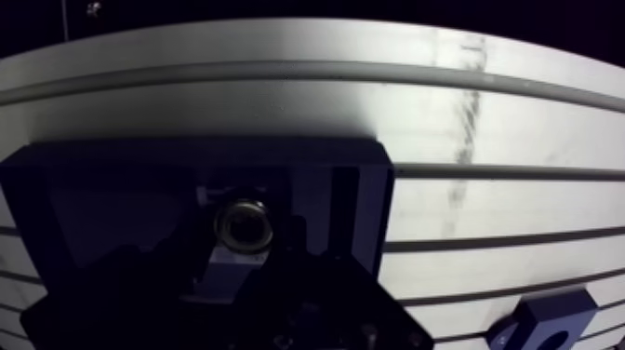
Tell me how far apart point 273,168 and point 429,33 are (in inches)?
3.84

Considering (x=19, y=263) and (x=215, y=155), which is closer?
(x=215, y=155)

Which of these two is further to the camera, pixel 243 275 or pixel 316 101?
pixel 243 275

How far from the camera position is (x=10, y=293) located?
234 millimetres

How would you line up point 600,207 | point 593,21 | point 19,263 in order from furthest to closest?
1. point 19,263
2. point 600,207
3. point 593,21

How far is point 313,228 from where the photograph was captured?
188 millimetres

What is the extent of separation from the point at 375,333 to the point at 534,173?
158mm

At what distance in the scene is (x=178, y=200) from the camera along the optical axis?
0.180 meters

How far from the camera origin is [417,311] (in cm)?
23.3

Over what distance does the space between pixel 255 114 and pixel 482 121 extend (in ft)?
0.374

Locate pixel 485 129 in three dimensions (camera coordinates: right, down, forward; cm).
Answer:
(9.2, -2.9, 16.8)

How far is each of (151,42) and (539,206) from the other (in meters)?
0.239

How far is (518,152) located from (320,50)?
12.2 centimetres

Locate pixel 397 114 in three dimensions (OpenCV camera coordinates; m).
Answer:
(0.042, -0.034, 0.164)

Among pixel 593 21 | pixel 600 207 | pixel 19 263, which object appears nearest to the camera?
pixel 593 21

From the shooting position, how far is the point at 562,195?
0.189 meters

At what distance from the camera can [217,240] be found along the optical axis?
17.9cm

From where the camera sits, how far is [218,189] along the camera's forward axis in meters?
0.176

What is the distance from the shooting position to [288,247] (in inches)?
5.28

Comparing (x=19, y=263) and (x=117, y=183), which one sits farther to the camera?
(x=19, y=263)

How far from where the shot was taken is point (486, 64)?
15.2 centimetres

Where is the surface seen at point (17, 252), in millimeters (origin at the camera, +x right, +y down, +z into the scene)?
(-231, 54, 209)

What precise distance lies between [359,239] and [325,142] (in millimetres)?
48
